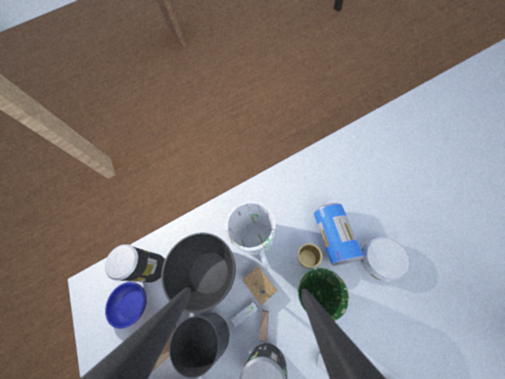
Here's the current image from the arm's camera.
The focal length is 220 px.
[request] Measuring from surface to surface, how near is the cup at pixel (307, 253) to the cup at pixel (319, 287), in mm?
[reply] 9 mm
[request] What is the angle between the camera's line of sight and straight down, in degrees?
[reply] 26 degrees
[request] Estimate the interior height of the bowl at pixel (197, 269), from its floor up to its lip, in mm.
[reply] 74 mm
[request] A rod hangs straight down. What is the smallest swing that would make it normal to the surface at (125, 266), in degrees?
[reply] 0 degrees
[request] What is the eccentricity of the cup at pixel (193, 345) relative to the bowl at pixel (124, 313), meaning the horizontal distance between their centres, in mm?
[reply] 193 mm
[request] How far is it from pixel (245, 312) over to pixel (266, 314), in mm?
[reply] 44 mm
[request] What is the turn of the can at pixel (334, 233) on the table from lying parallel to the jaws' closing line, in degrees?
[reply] 78 degrees
